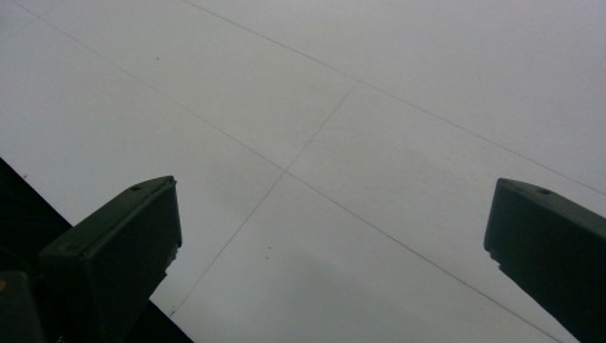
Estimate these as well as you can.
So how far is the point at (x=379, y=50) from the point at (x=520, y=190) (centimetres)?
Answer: That's roughly 20.0 cm.
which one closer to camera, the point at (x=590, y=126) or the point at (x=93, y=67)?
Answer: the point at (x=590, y=126)
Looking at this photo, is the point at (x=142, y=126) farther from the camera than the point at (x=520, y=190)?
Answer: Yes
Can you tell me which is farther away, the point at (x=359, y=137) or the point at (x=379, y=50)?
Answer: Looks like the point at (x=379, y=50).
